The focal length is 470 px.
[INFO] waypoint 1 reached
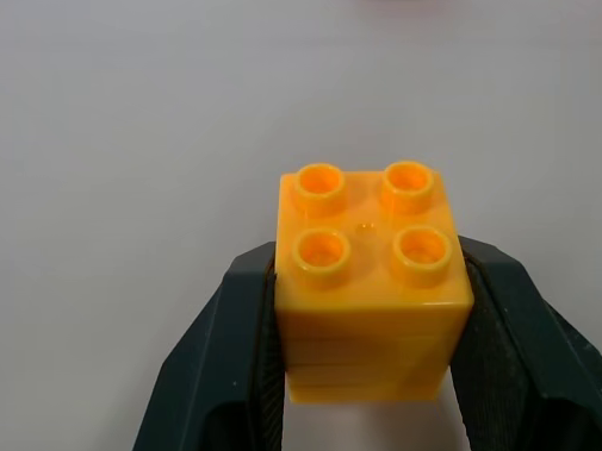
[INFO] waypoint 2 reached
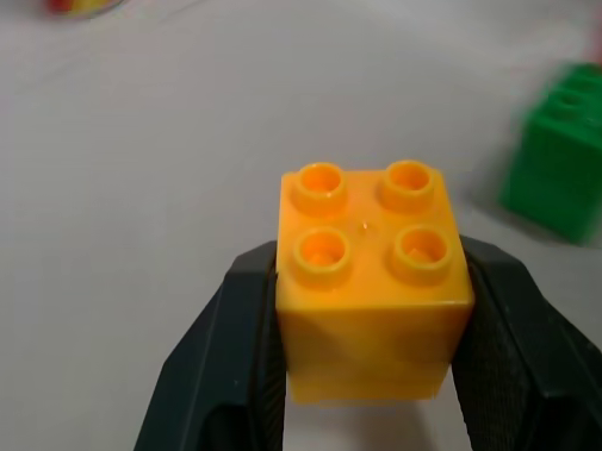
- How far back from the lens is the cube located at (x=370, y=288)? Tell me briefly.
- Somewhere near 7.4 centimeters.
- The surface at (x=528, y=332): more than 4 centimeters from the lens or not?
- yes
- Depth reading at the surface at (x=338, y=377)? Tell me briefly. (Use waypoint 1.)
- Depth: 8.9 centimeters.
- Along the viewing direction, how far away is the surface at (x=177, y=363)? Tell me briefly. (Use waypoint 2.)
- I'd say 6.6 centimeters.
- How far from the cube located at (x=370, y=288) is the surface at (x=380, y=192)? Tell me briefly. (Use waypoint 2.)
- They're about 2.2 centimeters apart.
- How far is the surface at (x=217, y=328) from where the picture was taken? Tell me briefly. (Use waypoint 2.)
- About 6.7 centimeters from the camera.
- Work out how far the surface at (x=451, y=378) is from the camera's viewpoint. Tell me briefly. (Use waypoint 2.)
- 10.5 centimeters.
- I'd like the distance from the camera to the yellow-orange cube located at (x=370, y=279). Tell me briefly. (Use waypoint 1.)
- The yellow-orange cube located at (x=370, y=279) sits about 7.7 centimeters away.
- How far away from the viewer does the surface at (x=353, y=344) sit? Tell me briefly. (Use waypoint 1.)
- 8.0 centimeters.
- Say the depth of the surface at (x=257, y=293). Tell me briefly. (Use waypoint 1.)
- About 7.3 centimeters from the camera.
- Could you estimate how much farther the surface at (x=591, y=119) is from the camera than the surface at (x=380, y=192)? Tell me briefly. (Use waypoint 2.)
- About 3.5 centimeters.
